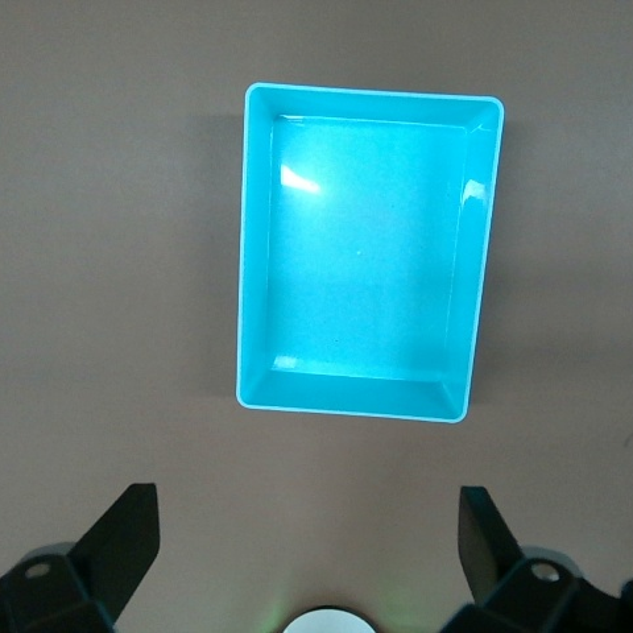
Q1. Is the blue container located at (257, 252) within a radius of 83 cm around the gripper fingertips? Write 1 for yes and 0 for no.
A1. 1

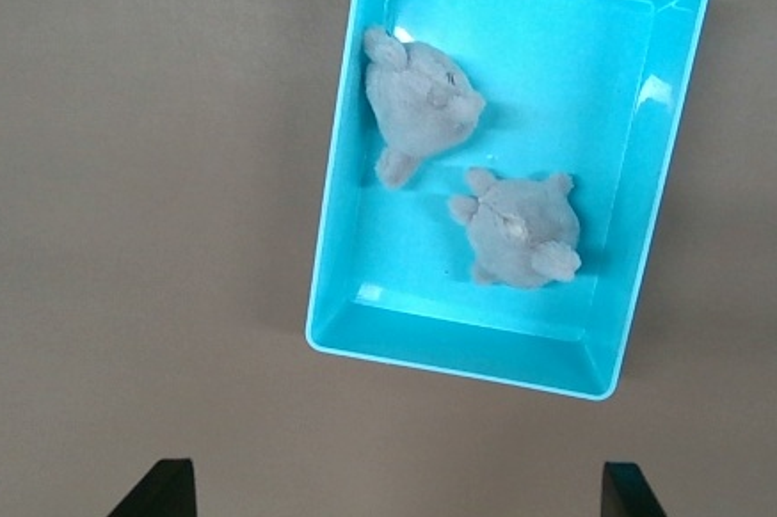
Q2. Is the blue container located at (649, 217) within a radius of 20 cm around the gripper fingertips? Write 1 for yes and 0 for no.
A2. 0

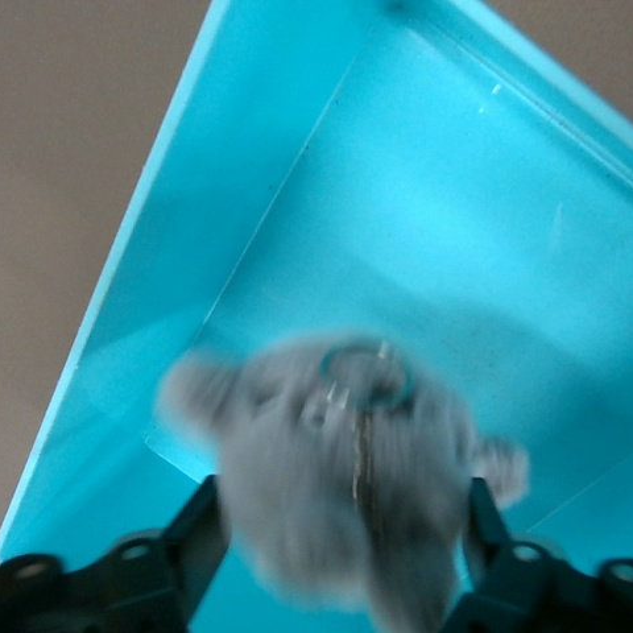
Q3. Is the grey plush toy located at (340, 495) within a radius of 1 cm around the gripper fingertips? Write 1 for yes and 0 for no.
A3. 0

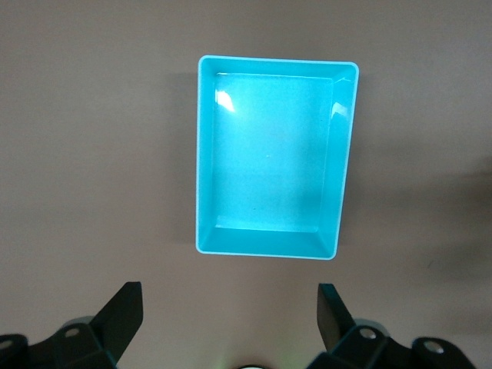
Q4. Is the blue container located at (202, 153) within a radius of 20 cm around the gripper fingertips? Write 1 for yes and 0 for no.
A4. 0

